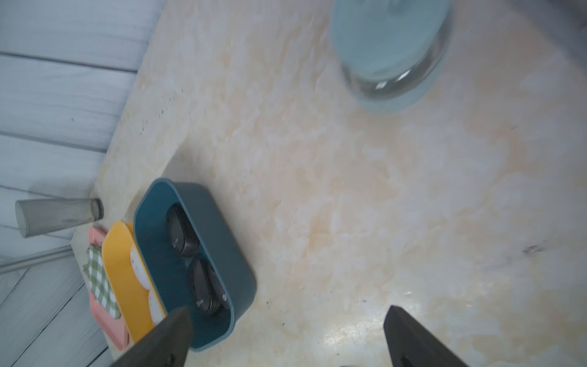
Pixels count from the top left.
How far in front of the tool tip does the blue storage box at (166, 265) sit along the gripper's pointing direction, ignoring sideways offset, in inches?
8.2

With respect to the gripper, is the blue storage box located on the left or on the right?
left

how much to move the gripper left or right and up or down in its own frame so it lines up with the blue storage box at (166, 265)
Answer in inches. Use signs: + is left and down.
+8.7, +7.1

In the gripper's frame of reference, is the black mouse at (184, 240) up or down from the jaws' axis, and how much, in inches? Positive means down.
+5.2

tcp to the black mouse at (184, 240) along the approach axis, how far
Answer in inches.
8.4

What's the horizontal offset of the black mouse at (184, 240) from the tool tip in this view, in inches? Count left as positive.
+7.1

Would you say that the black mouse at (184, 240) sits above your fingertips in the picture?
yes

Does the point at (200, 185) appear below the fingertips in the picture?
no

